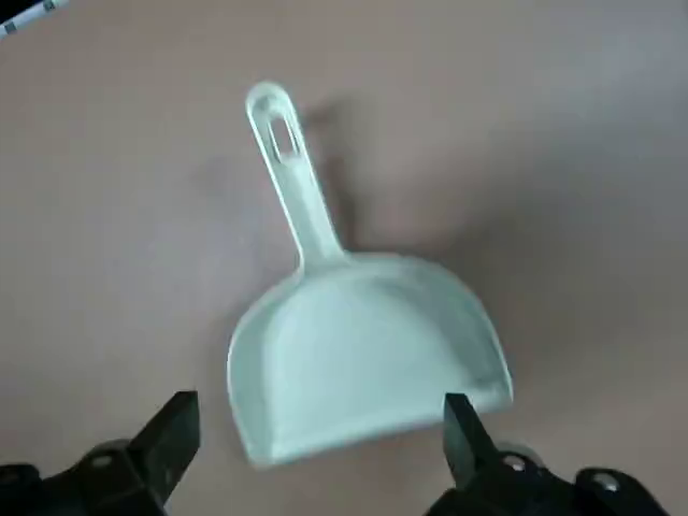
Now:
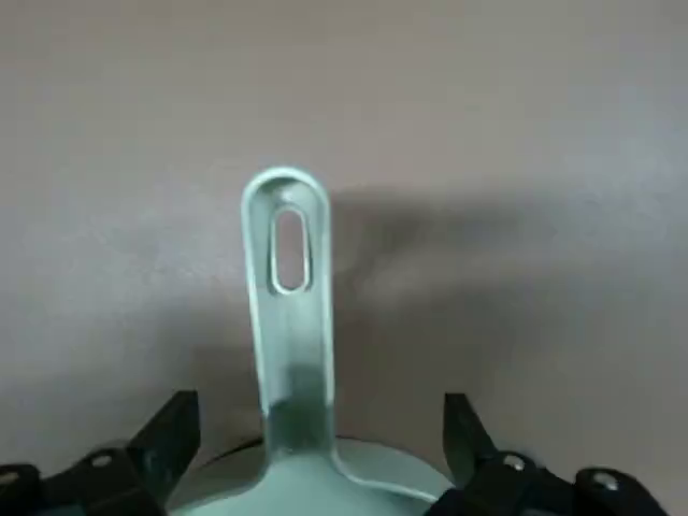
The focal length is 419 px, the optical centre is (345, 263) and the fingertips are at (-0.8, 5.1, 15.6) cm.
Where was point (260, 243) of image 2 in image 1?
[266, 140]
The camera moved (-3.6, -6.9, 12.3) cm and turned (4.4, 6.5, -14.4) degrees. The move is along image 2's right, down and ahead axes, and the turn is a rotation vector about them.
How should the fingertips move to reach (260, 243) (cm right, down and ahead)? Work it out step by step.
Same point in image 1: (266, 140)
Lens distortion: small
Corrected for the turn = (266, 140) rotated by (-4.4, -6.5, 14.4) degrees = (248, 150)
Parallax in y = 150 - 243 = -93 px
Pixels from centre = 150 - 263 = -113 px
Depth = (focal length * move down - pixels from centre * move ahead) / parallax = (419 * (-6.9) - (-113) * 12.3) / (-93) = (-2891.1 - (-1389.9)) / (-93) = -1501.2 / (-93) = 16.1 cm
Right of the camera = (x - centre x) * depth / focal length = (260 - 345) * 16.1 / 419 = -3.3 cm
Down from the camera = (y - centre y) * depth / focal length = (243 - 263) * 16.1 / 419 = -0.8 cm
From the fingertips = (right, down, depth) - fingertips = (-3.3, -0.8, 16.1) - (-0.8, 5.1, 15.6) = (-2.5, -5.9, 0.5) cm
Between the fingers? no
